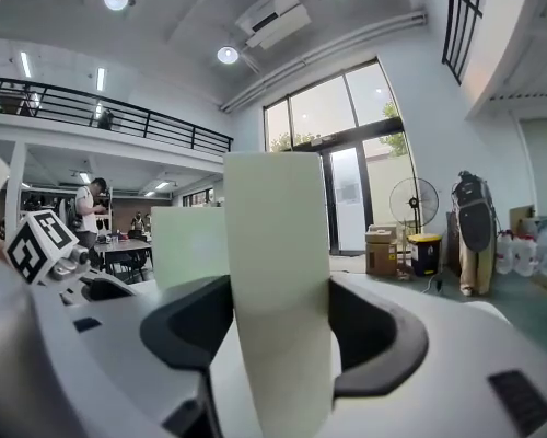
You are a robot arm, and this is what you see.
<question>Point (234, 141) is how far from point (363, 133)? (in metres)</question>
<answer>3.84 meters</answer>
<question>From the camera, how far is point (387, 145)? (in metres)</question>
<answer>2.61 meters</answer>
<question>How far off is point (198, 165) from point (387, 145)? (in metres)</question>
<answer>4.42 meters</answer>
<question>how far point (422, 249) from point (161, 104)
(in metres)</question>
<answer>6.11 meters</answer>
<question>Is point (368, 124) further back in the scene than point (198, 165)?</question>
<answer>no</answer>
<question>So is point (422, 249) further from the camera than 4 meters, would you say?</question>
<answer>no</answer>
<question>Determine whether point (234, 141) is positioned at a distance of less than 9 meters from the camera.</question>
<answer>yes</answer>
